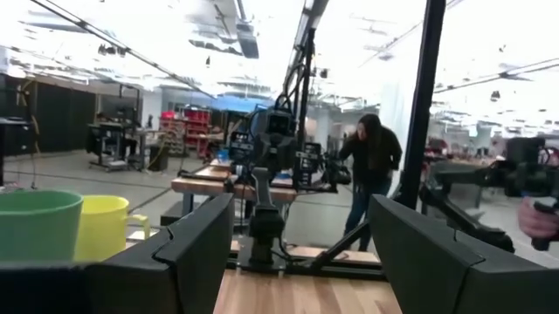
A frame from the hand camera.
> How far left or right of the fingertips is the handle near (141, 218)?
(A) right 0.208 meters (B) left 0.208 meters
(B)
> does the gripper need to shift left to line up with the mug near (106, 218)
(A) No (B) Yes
(B)
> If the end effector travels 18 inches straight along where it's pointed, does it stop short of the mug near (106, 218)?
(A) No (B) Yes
(A)
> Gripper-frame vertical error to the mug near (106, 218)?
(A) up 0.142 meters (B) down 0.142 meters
(B)
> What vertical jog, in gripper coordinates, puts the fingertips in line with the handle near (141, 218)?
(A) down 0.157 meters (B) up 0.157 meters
(A)
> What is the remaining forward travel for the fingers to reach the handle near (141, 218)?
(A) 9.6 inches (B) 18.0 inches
(A)
